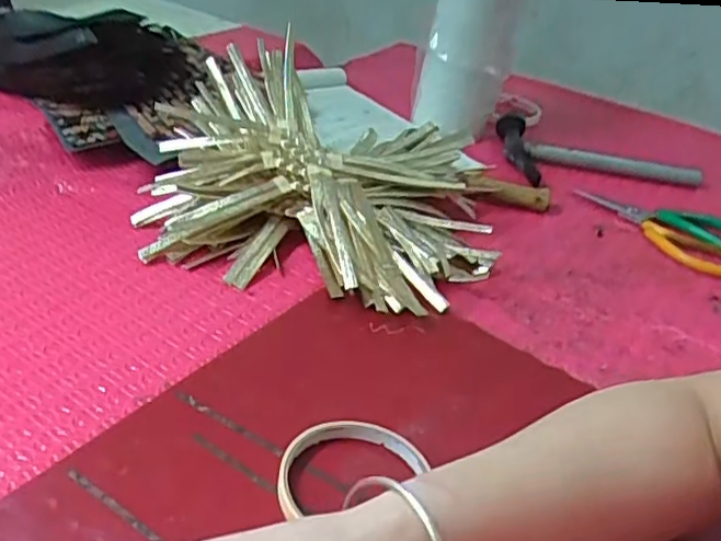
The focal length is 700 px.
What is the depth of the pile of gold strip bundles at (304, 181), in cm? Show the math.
Opposite edges: (132, 225), (491, 227)
Real size ≈ 31.1 cm
Size in the image = √((491 - 132)² + (227 - 225)²) = 359 px
Distance = focal length · real size / size in the image = 700 · 31.1 / 359 = 60.6 cm
